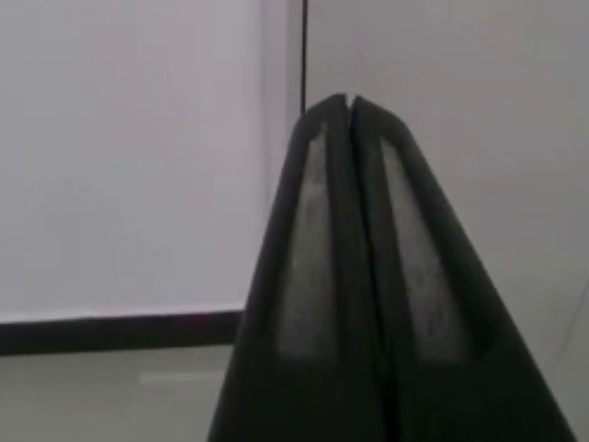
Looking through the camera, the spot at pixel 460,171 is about 0.460 metres away.
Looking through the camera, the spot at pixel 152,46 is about 0.644 metres away.
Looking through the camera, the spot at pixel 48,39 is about 0.630 metres away.
